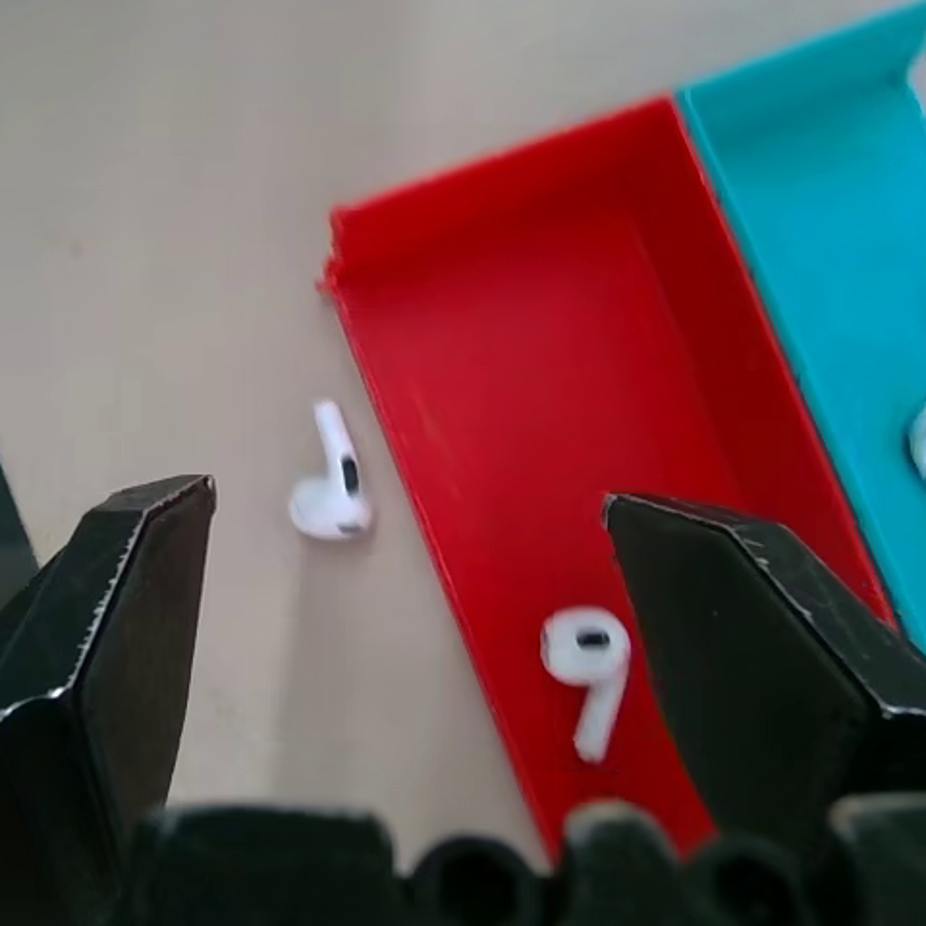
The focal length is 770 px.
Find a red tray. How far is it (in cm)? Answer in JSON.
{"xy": [554, 323], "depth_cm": 16.6}
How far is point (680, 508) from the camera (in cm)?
8.9
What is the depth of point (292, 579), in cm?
16.3
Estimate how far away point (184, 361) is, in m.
0.167
